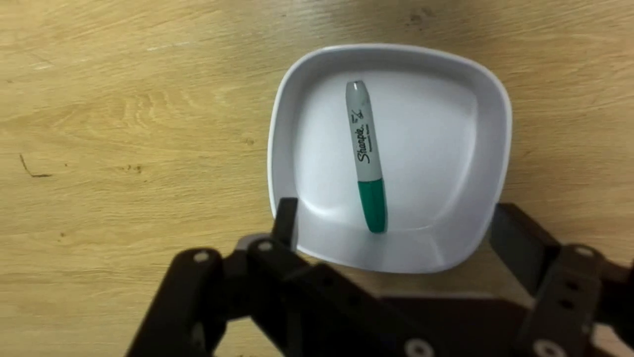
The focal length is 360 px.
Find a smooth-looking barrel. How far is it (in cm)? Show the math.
Pixel: (364, 131)
Edge pixels: (355, 81), (378, 232)
Apparent size = √((378 − 355)² + (232 − 81)²) = 153 px
Physical size ≈ 14.4 cm
Depth = focal length × physical size / apparent size = 360 × 14.4 / 153 = 33.9 cm
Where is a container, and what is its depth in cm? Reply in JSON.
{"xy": [431, 149], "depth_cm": 32.7}
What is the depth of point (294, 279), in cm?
9.2
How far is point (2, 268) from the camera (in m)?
0.46
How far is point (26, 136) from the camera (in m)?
0.39
